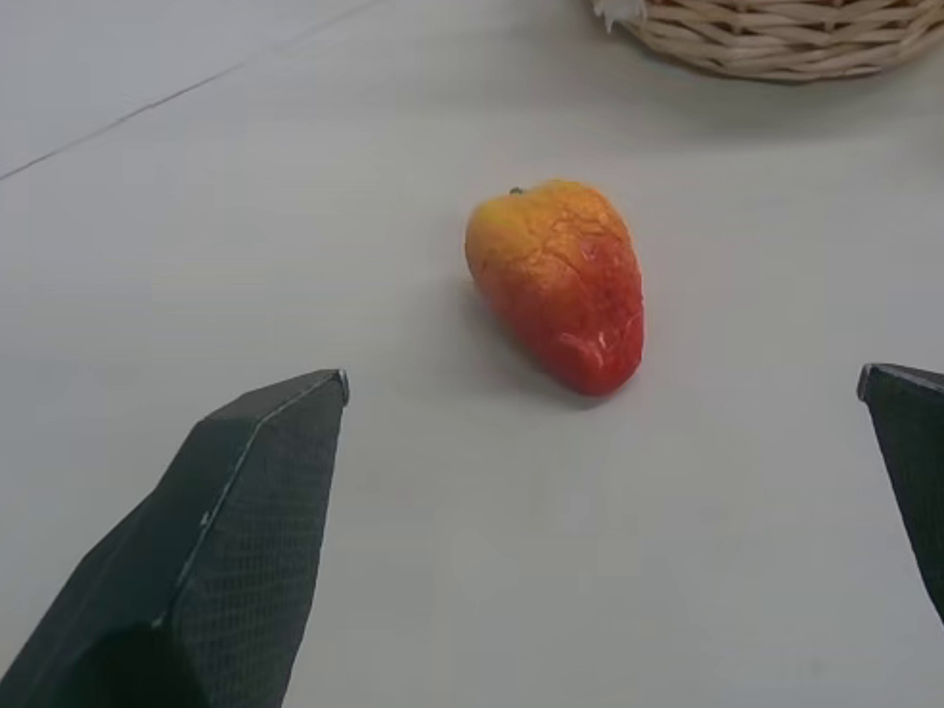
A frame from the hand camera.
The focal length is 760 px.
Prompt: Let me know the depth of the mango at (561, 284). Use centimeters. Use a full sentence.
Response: The mango at (561, 284) sits 23.0 cm from the camera.

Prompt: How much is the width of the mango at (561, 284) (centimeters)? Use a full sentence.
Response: The mango at (561, 284) is roughly 4.9 cm across.

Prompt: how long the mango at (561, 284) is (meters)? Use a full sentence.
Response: The overall length of the mango at (561, 284) works out to 0.071 m.

